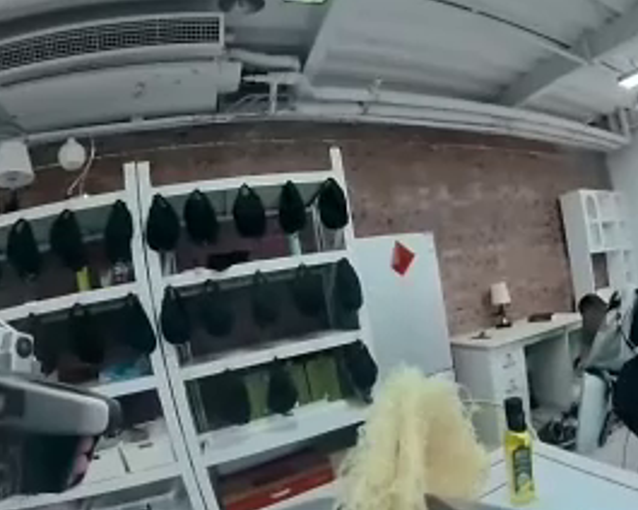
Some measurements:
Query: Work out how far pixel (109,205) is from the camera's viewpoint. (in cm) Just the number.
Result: 163.8
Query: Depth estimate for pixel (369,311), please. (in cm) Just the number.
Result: 192.1
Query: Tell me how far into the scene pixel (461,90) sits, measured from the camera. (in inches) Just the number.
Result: 121.1
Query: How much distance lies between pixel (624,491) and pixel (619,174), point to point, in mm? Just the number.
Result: 4663
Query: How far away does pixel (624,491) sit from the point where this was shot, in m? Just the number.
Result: 0.413
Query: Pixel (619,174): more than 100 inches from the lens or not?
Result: Yes
